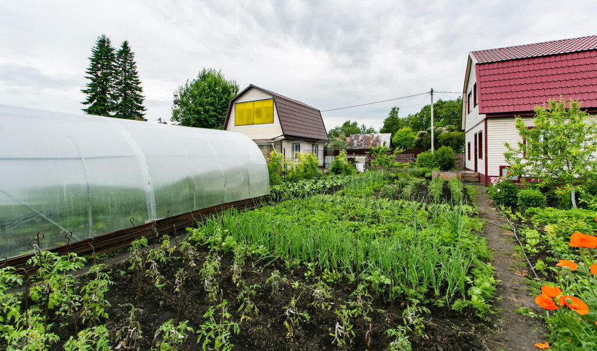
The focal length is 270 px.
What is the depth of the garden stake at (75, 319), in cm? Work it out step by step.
Edges: (71, 300), (77, 337)
Actual size ≈ 31.5 cm
Size in pixels = sqrt((77 - 71)^2 + (337 - 300)^2) = 37 px
Distance = focal length * actual size / size in pixels = 270 * 31.5 / 37 = 229.9 cm
